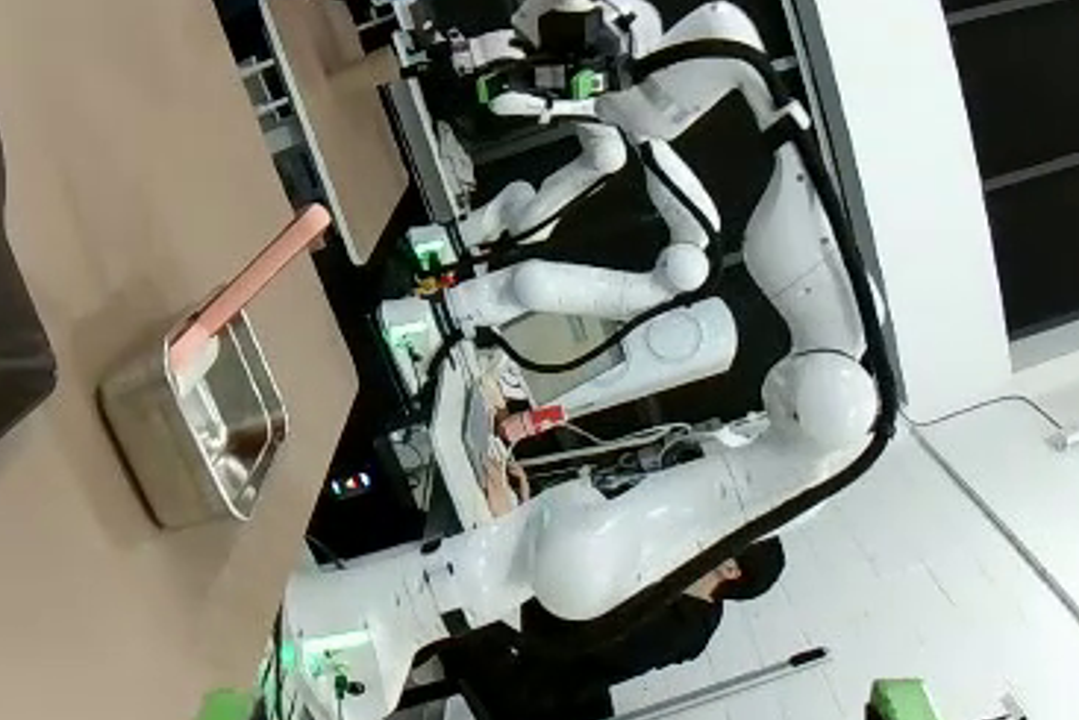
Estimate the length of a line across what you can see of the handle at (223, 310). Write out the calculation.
Physical size ≈ 13.6 cm
Edges: (169, 365), (324, 210)
Size in pixels = √((324 - 169)² + (365 - 210)²) = 219 px
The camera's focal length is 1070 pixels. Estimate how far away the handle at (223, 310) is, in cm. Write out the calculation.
Distance = focal length × physical size / size in pixels = 1070 × 13.6 / 219 = 66.4 cm
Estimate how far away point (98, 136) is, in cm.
70.9
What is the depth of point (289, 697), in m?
1.093
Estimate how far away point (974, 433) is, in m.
4.761
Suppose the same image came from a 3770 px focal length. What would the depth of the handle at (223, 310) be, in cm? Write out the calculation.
Distance = focal length × physical size / size in pixels = 3770 × 13.6 / 219 = 234.1 cm
